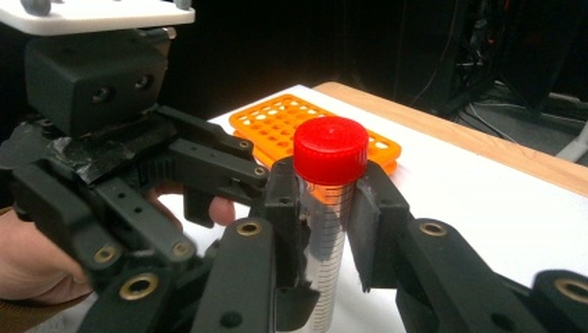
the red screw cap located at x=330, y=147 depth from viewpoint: 7.0 cm
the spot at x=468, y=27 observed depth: 166.0 cm
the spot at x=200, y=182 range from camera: 15.0 cm
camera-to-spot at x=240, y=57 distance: 120.8 cm
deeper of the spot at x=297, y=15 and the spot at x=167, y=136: the spot at x=297, y=15
